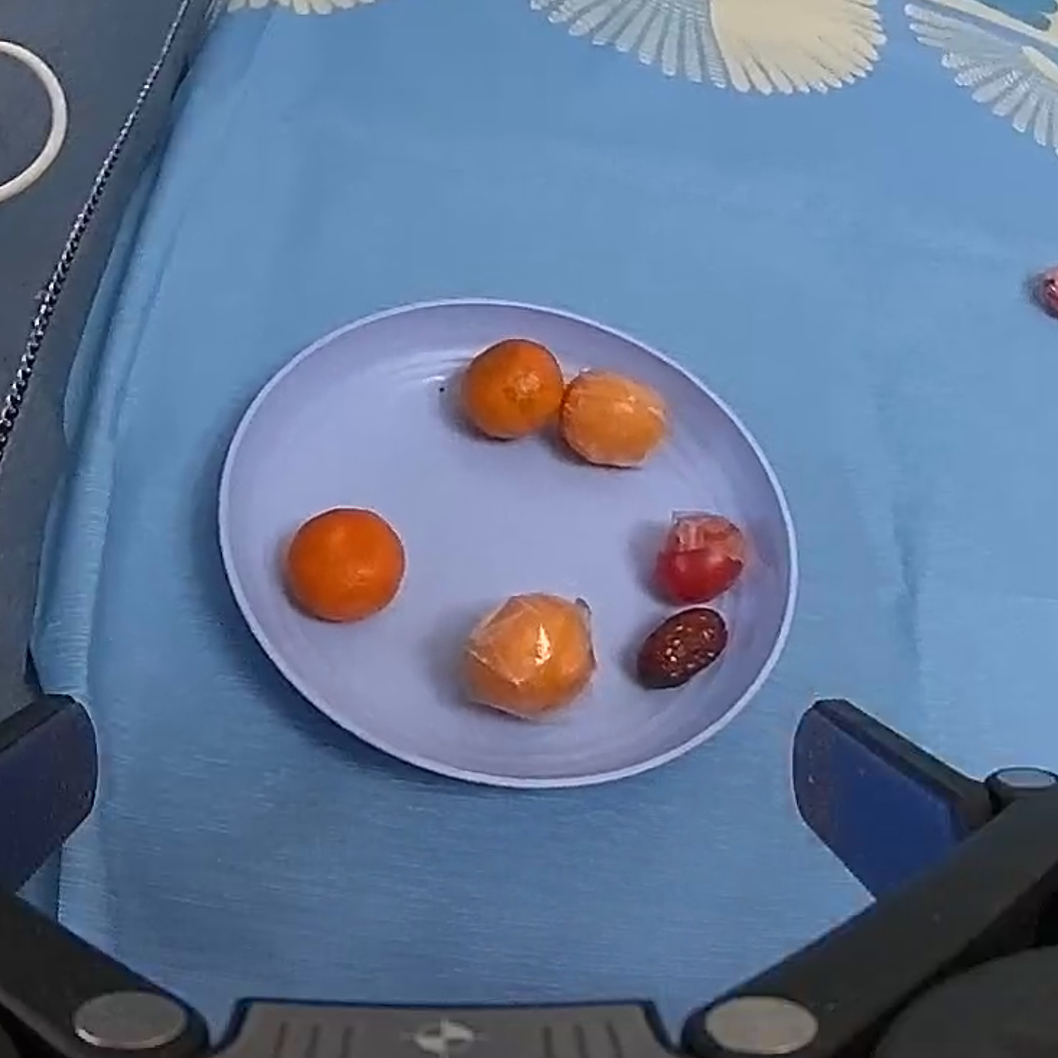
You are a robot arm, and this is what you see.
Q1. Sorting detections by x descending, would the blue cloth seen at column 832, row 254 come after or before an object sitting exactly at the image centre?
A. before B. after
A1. A

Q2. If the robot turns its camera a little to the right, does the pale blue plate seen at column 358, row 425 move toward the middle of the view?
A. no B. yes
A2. A

